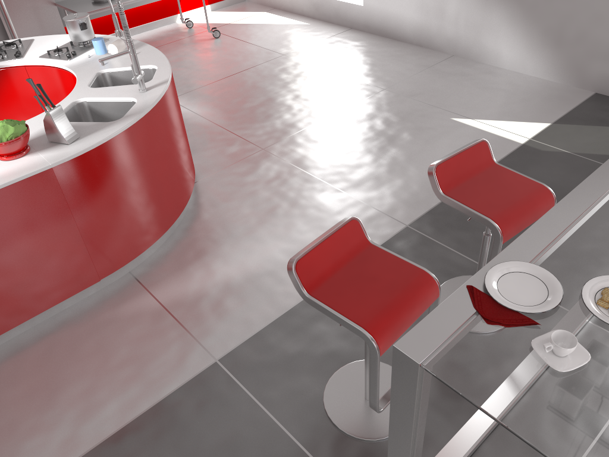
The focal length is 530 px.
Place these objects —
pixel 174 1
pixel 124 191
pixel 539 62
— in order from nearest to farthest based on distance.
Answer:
pixel 124 191 → pixel 539 62 → pixel 174 1

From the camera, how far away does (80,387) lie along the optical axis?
102 inches

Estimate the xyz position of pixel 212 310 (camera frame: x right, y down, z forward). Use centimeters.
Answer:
(-52, 46, 295)

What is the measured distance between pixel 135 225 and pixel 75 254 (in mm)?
382

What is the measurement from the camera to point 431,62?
5512 mm

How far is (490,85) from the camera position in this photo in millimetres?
4967

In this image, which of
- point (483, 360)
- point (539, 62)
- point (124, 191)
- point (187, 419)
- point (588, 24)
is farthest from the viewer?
point (539, 62)

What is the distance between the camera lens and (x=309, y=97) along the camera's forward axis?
199 inches

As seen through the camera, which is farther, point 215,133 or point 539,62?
point 539,62

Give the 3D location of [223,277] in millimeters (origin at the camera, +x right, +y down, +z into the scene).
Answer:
(-485, 293, 3150)

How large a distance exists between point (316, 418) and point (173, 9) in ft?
21.1

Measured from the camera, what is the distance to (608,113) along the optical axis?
14.4ft

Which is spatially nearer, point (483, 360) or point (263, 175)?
point (483, 360)

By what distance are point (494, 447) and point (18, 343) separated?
2450 millimetres

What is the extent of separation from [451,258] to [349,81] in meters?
2.72

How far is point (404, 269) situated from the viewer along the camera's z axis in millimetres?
2022

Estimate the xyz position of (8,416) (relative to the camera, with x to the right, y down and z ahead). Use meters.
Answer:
(-1.40, 0.89, 2.50)

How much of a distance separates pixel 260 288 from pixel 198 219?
2.80 feet

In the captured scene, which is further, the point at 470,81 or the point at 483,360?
the point at 470,81

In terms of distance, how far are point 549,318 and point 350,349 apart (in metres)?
1.34

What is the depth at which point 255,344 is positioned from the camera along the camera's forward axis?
8.97ft

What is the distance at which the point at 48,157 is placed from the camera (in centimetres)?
264

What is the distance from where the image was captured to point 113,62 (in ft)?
12.0
